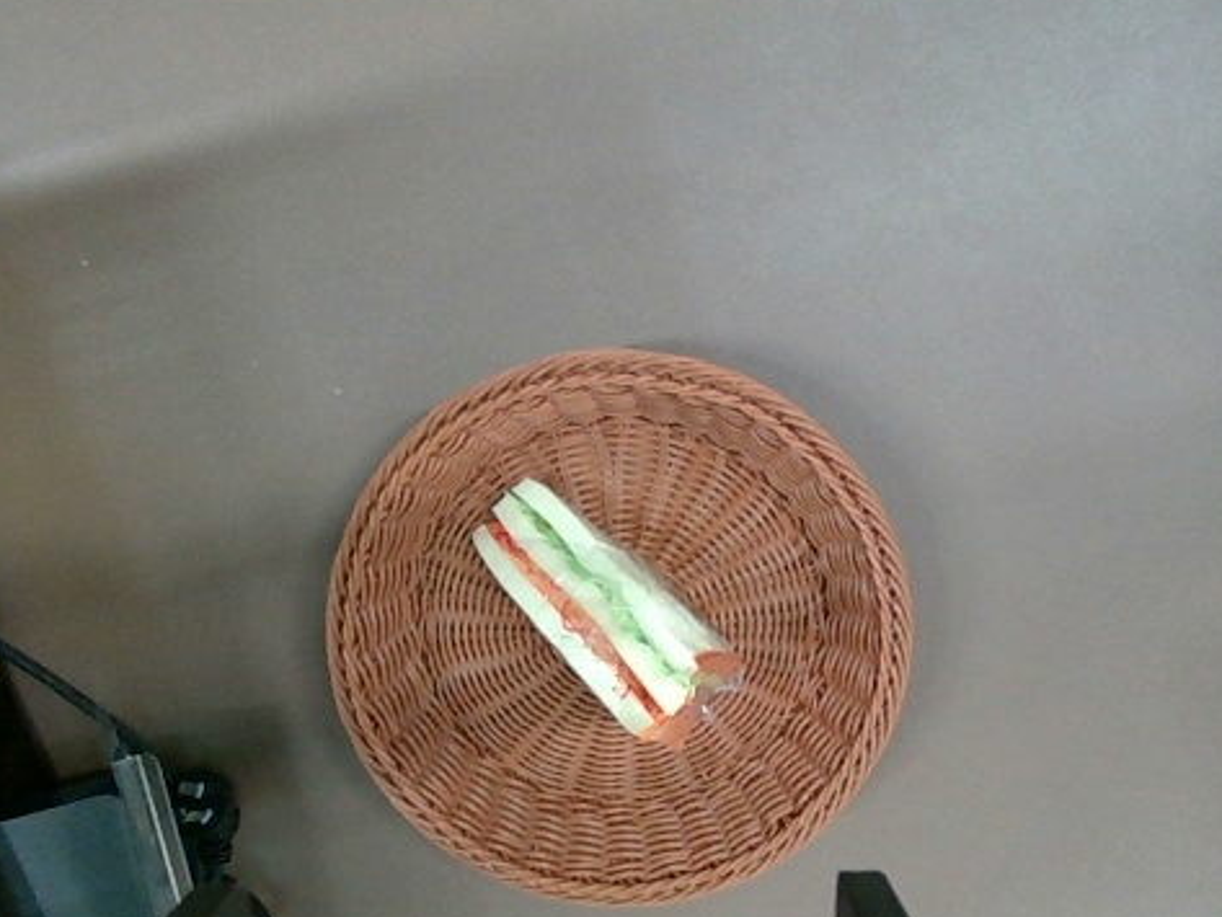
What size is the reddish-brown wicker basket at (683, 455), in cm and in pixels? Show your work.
Physical span ≈ 28.9 cm
Edge pixels: (329, 627), (910, 627)
Span in pixels = 910 - 329 = 581 px
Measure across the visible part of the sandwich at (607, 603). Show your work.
Physical span ≈ 5.6 cm
Edge pixels: (559, 651), (645, 566)
Span in pixels = sqrt((645 - 559)^2 + (651 - 566)^2) = 121 px
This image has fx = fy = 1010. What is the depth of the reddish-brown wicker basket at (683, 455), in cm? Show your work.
Distance from the camera = focal length * physical span / span in pixels = 1010 * 28.9 / 581 = 50.2 cm
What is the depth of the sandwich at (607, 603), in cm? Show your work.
Distance from the camera = focal length * physical span / span in pixels = 1010 * 5.6 / 121 = 46.7 cm
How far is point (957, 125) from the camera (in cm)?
50.0
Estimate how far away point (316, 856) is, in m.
0.585
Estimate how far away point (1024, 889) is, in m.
0.607
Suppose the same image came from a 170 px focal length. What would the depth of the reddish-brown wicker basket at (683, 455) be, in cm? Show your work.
Distance from the camera = focal length * physical span / span in pixels = 170 * 28.9 / 581 = 8.5 cm
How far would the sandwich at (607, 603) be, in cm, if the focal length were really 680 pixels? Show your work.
Distance from the camera = focal length * physical span / span in pixels = 680 * 5.6 / 121 = 31.5 cm
